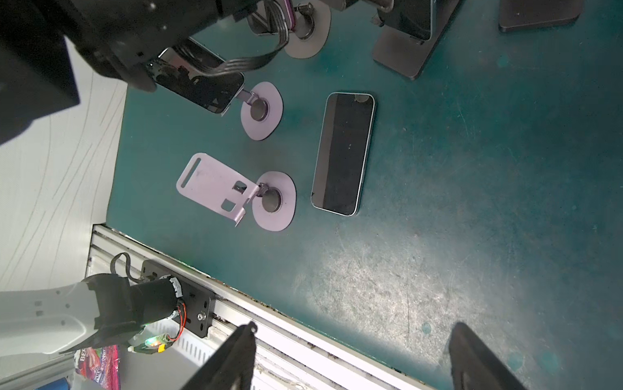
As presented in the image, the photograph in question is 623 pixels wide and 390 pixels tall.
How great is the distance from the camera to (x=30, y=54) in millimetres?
112

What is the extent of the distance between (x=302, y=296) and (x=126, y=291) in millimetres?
256

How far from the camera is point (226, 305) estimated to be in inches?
18.56

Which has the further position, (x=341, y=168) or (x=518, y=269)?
(x=341, y=168)

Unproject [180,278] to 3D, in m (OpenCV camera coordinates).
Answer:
(-0.221, 0.134, 0.524)

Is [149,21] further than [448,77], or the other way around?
[448,77]

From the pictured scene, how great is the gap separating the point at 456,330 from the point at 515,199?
0.23m

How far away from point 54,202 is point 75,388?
0.40 m

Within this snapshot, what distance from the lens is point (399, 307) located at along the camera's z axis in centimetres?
31.2

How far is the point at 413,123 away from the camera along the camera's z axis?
308mm

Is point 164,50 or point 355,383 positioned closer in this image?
point 164,50

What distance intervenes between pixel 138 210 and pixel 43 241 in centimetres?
19.9

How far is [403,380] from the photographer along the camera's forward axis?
0.31m

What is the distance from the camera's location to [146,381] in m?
0.57

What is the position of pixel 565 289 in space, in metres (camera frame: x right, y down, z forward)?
(0.235, 0.083, 0.223)

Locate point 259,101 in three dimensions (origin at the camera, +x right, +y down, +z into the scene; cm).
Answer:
(-7.7, -13.9, 44.1)

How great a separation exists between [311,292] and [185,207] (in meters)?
0.30

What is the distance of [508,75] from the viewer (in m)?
0.25

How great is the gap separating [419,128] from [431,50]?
8.5 cm

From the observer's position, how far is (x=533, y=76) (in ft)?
0.79

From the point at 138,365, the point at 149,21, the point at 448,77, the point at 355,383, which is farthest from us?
the point at 138,365

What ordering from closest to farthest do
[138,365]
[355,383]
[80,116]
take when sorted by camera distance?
[355,383] → [138,365] → [80,116]

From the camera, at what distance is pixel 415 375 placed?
30.0cm
